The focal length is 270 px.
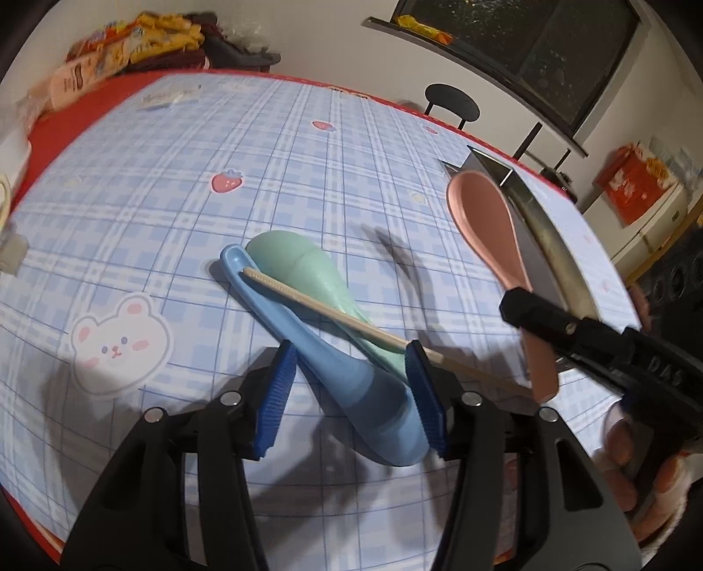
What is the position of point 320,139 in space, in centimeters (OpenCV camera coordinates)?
(-3.3, -15.2, 26.0)

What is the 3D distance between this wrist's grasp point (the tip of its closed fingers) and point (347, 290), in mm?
35

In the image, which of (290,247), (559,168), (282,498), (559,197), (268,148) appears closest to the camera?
(282,498)

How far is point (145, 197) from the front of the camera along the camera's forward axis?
0.15 meters

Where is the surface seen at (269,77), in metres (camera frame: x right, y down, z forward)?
(-0.145, -0.359, 0.360)

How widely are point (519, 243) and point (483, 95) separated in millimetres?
1253

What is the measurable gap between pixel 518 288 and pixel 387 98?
4.074ft

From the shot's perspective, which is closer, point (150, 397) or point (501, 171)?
point (150, 397)

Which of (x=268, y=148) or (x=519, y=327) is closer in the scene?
(x=519, y=327)

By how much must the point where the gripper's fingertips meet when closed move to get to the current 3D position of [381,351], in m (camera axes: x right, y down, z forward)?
(0.016, 0.001, 0.006)

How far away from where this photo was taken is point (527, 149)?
1.20 metres

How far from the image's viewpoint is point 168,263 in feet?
0.43

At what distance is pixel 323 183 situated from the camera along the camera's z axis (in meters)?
0.21

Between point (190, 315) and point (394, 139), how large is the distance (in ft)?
1.04

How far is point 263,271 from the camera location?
143 millimetres

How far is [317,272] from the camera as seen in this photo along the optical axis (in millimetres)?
141

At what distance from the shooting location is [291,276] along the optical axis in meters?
0.14

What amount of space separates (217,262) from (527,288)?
174 mm

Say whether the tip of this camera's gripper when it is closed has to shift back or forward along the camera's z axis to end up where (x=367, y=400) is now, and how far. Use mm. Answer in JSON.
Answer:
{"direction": "back", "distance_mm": 18}

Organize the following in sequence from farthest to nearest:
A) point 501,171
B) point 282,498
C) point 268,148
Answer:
point 501,171 > point 268,148 > point 282,498

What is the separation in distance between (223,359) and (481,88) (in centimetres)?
145.0

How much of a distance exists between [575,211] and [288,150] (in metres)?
0.77

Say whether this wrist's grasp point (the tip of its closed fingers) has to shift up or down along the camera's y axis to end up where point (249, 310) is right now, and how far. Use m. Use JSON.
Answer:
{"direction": "up", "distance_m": 0.020}

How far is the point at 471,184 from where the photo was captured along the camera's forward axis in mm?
152

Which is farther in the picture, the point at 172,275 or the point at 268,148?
the point at 268,148

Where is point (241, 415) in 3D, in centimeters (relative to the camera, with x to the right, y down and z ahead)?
(-3.4, 4.1, 7.1)

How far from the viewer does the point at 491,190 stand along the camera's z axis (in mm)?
147
